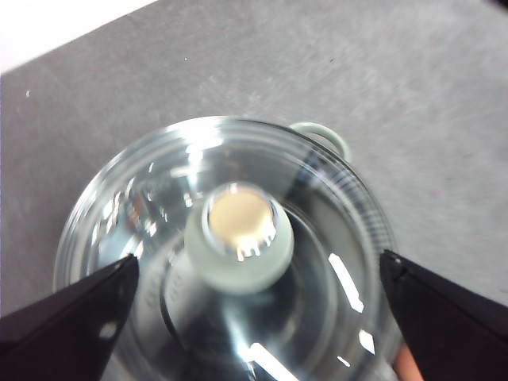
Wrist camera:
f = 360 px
(1) Along the approach vector, what's the offset from the TCP to the lid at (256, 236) in mm?
Solution: Looks like 77 mm.
